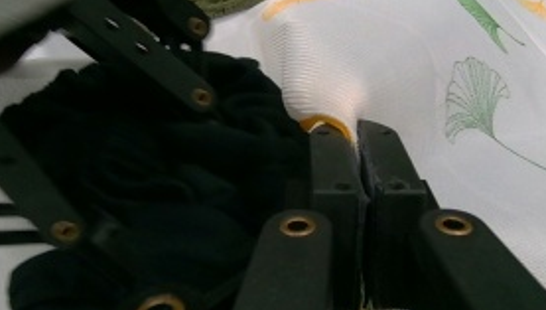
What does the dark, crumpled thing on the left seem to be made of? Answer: Soft fabric
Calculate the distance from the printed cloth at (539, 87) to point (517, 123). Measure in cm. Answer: 3.8 centimeters
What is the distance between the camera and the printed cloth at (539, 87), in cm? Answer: 26.8 centimeters
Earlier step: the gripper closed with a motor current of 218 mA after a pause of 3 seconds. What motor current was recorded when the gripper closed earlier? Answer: The motor current was 218 mA.
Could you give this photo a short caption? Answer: Black gripper jaws pinch a white ribbed fabric beside a dark crumpled cloth on a leaf-patterned surface.
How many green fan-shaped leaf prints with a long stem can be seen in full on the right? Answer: There is one.
